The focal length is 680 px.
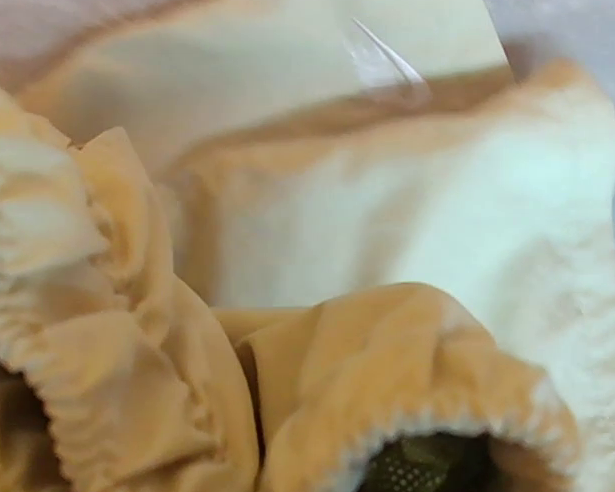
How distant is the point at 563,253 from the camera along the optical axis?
0.23 m

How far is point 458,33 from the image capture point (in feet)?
0.80

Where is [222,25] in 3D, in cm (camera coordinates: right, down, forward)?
(-3.1, -8.4, 24.1)

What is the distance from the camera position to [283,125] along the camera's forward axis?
0.782 feet

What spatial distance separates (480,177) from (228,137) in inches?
3.48

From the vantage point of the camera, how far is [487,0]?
0.809 feet

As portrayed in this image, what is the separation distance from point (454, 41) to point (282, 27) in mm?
65

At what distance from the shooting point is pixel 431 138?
22.0 cm

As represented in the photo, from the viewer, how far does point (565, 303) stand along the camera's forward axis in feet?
0.75

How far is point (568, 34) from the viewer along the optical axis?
0.811 feet

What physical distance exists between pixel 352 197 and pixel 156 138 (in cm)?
7.5

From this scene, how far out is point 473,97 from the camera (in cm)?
24.3

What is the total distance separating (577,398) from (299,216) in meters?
0.12

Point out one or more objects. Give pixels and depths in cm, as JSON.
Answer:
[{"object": "cream garment", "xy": [449, 237], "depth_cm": 22.1}]

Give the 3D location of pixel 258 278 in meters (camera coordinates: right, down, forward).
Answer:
(-0.016, 0.011, 0.221)
